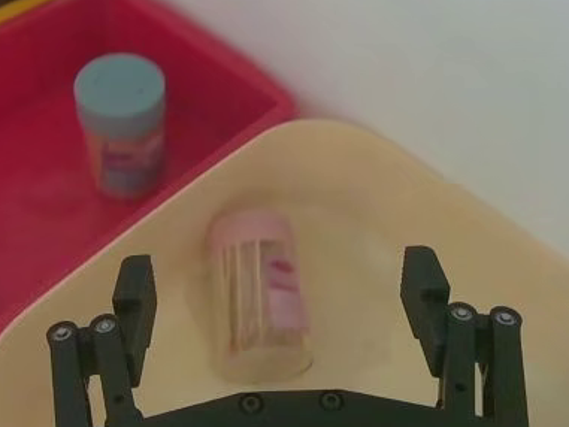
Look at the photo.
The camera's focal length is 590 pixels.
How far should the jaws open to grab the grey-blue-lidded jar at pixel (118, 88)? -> About 4.4 centimetres
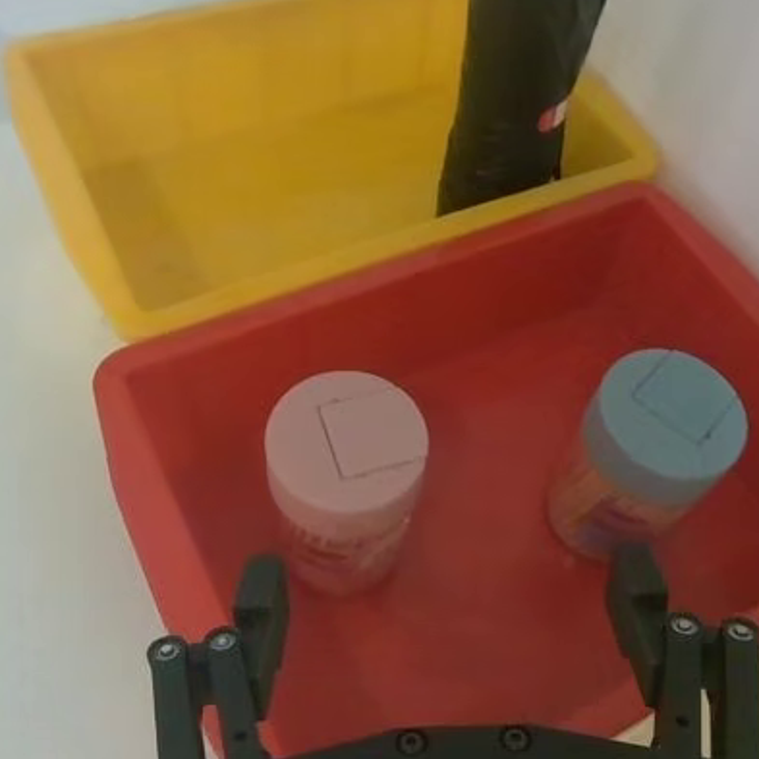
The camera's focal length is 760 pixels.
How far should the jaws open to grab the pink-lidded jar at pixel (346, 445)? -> About 4.5 centimetres
